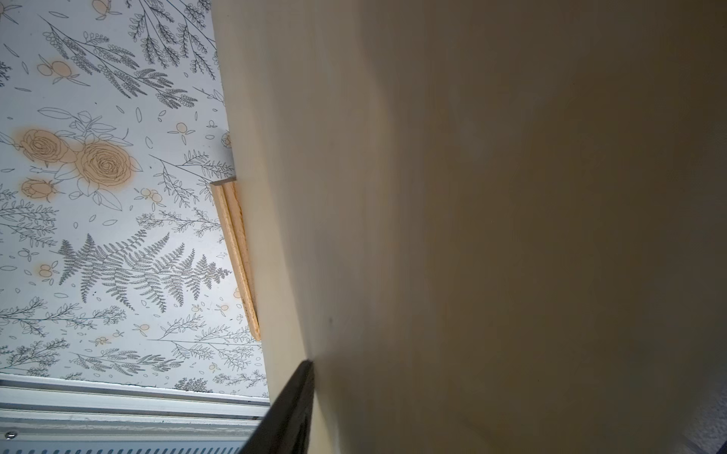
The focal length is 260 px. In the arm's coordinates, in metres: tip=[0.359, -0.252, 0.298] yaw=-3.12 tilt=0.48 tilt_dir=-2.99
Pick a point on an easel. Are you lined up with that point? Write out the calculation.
Easel: pixel (236, 255)
Where the gripper would land: (266, 184)
Error right in the image ≈ -0.047 m
Error up in the image ≈ -0.053 m
Image right, in the arm's axes = (cos(yaw), sin(yaw)) = (cos(-3.12), sin(-3.12)) = (-1.000, -0.022)
Image up, in the arm's axes = (-sin(yaw), cos(yaw)) = (0.022, -1.000)
Move = error right · image right + error up · image up = -0.047 · (-1.000, -0.022) + (-0.053) · (0.022, -1.000) = (0.046, 0.054) m
New position = tip + move = (0.359, -0.252) + (0.046, 0.054) = (0.405, -0.198) m
Length of the move = √(0.046² + 0.054²) = 0.071 m
Lined up (within 0.02 m)? 0.071 ≥ 0.02, so no
